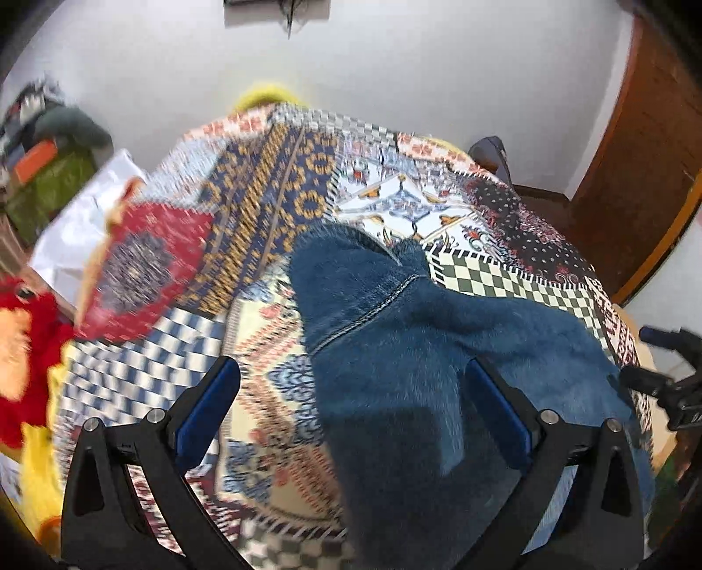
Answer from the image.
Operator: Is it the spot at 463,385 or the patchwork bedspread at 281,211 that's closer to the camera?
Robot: the spot at 463,385
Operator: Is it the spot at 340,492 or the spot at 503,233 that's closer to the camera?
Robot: the spot at 340,492
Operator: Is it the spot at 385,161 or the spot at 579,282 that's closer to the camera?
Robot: the spot at 579,282
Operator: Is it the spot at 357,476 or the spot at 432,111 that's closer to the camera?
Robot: the spot at 357,476
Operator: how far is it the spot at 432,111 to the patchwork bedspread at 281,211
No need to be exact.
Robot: around 116 cm
